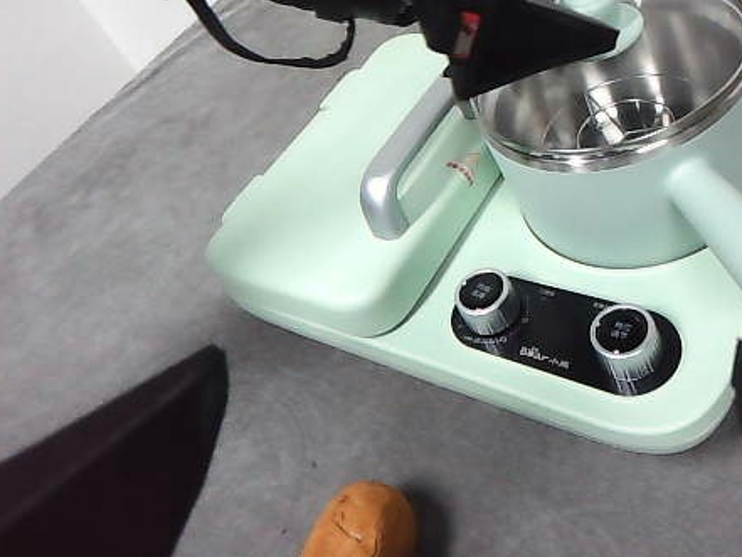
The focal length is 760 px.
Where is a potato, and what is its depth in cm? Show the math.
Location: (357, 544)
Edges: (308, 536), (418, 536)
Size in the image = 418 - 308 = 110 px
Physical size ≈ 5.7 cm
Depth = focal length * physical size / size in the image = 760 * 5.7 / 110 = 39.4 cm
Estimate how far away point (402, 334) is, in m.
0.447
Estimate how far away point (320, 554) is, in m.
0.374
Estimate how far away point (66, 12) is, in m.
1.490
